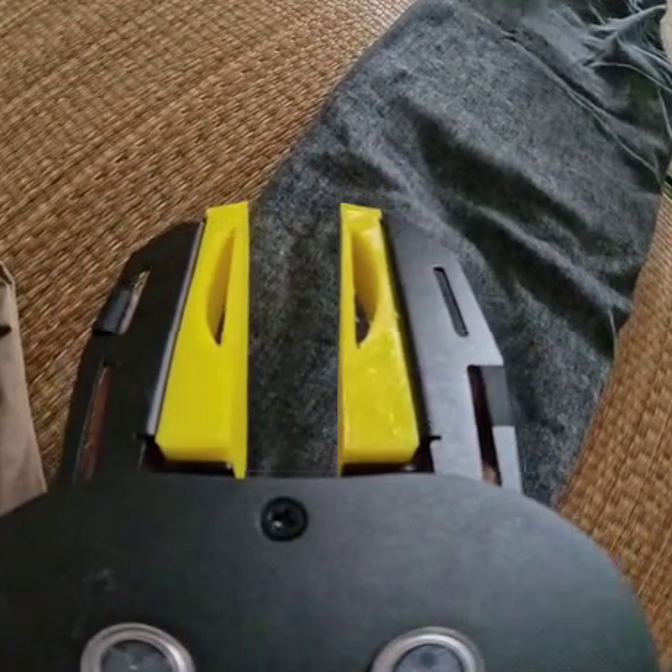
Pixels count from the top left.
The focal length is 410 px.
Which one is closer to the lens, the point at (28, 422) or the point at (550, 441), in this image? the point at (28, 422)
Is the point at (323, 195) nearer the camera than the point at (580, 92), or is it the reverse? the point at (323, 195)
What's the camera's distance to the point at (24, 428)? A rough figure will do. 0.17 m
Quick one: depth of the point at (479, 63)? A rough figure will do. 0.28 m
Depth of the point at (627, 434) from the viewer? A rough figure will do. 0.26 m
Can you estimate how far the point at (479, 63) is from the point at (550, 441)? A rough figure will do. 0.29 m
